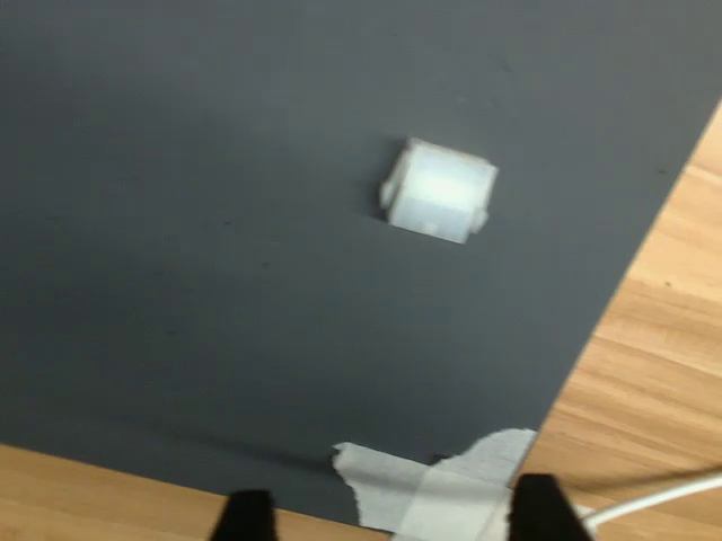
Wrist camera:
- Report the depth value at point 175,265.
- Looks like 8.1 in.
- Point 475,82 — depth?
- 7.8 in.
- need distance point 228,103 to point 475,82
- It's about 2.8 in.
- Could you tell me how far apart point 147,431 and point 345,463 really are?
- approx 2.6 in
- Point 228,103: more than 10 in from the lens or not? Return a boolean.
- false
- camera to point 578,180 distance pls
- About 8.3 in from the camera.
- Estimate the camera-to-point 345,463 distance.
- I'd estimate 9.3 in.
